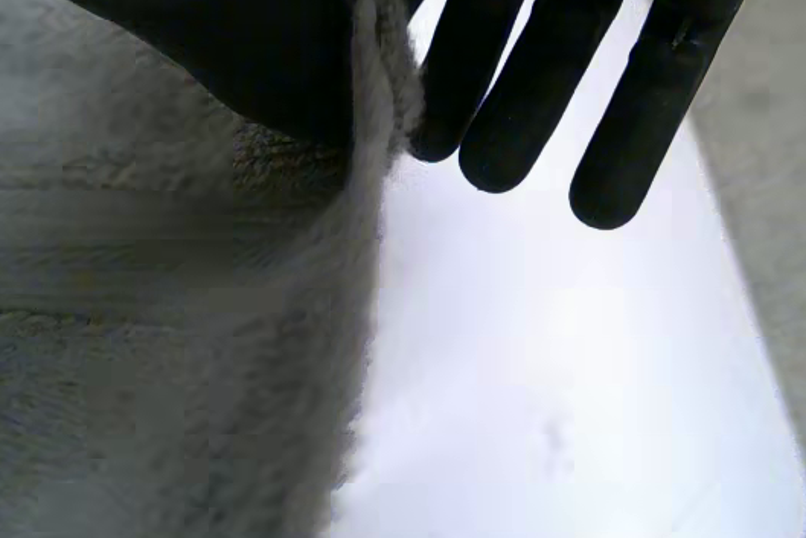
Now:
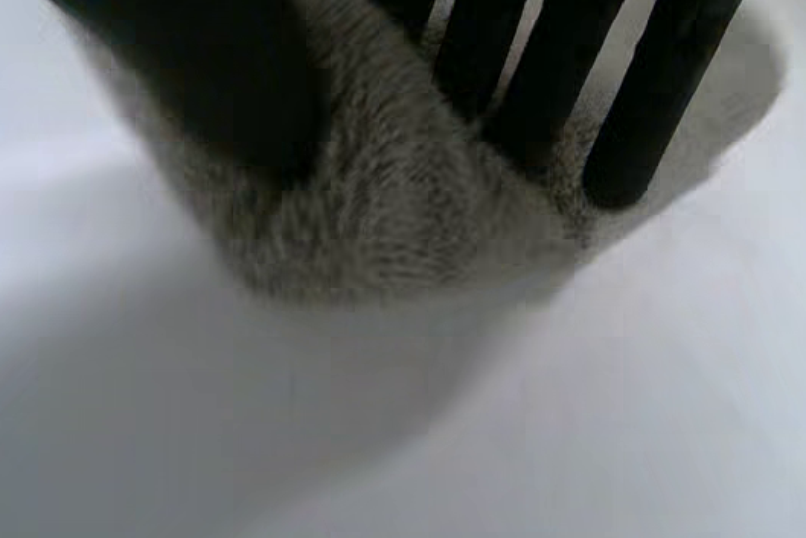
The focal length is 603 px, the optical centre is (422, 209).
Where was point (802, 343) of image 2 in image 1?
[389, 337]
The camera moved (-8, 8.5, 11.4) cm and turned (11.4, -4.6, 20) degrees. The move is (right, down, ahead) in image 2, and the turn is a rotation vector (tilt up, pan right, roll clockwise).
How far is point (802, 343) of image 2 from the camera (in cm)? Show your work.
Match in image 1: (389, 337)
Lens distortion: small
Without the rotation = (389, 337) rotated by (-11.4, 4.6, -20) degrees = (507, 463)
Shift in x = 507 − 802 = -295 px
Pixels from centre = 507 − 422 = 85 px
Depth = (focal length × move right − pixels from centre × move ahead) / shift = (603 × (-8) − 85 × 11.4) / (-295) = (-4824 − 969) / (-295) = -5793 / (-295) = 19.6 cm
